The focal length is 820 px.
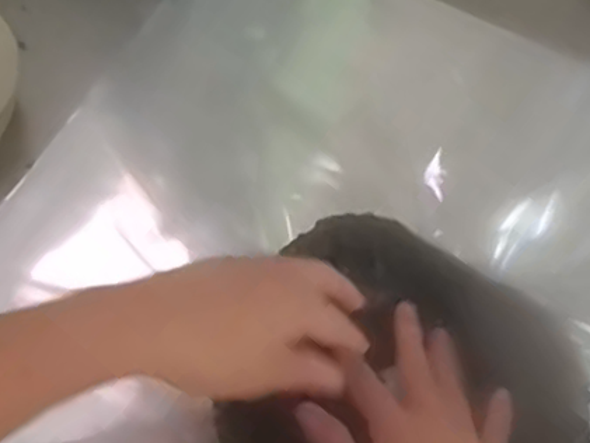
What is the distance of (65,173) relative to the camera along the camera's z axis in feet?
1.85

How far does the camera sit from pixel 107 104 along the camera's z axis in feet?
1.92

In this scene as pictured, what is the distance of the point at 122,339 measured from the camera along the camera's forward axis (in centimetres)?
36.5

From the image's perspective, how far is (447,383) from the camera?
1.635ft

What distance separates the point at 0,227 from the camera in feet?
1.77

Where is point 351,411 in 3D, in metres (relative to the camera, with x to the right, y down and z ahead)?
(0.027, 0.097, 0.448)

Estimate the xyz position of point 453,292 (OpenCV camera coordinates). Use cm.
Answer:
(9.2, 4.0, 51.3)

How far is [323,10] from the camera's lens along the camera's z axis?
601 mm

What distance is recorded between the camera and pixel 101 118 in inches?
22.95

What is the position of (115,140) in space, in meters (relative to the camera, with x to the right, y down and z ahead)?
(-0.132, -0.059, 0.580)

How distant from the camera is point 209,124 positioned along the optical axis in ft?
1.96

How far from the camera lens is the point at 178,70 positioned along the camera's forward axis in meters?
0.60
